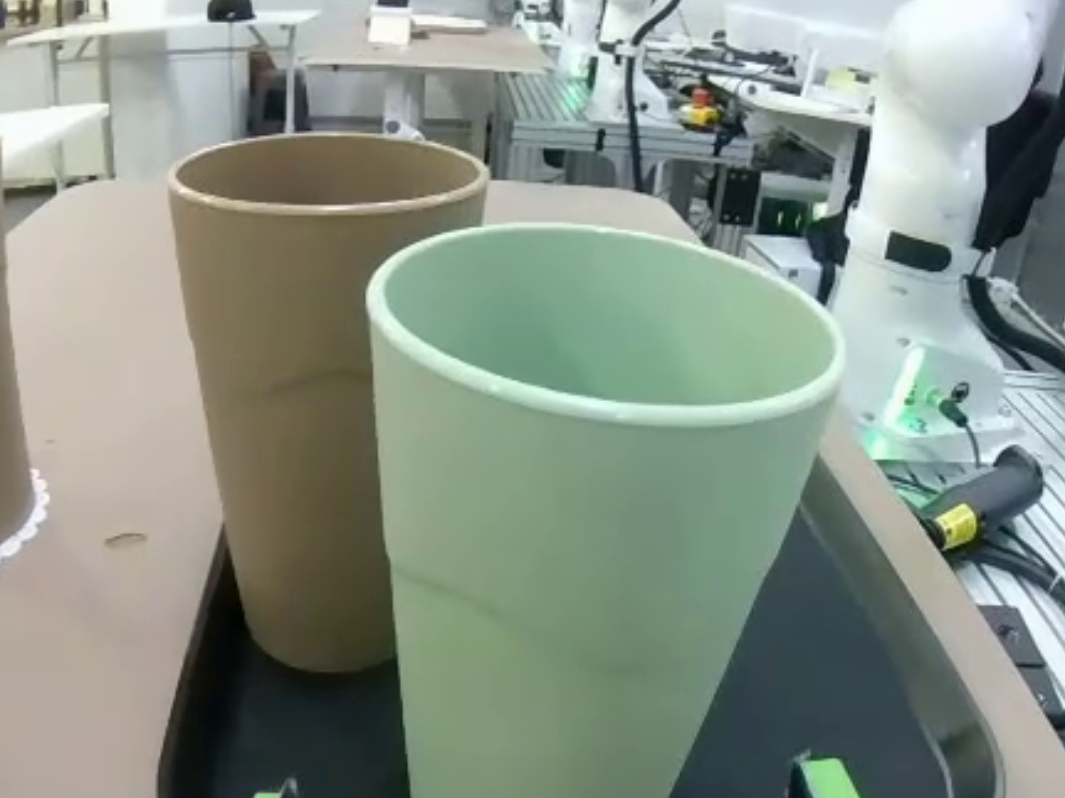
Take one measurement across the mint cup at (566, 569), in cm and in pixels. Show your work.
Physical span ≈ 7.1 cm
Edge pixels: (391, 582), (776, 554)
Apparent span = √((776 − 391)² + (582 − 554)²) = 386 px
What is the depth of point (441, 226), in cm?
20.7
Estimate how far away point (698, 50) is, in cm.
266.3
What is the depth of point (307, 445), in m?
0.229
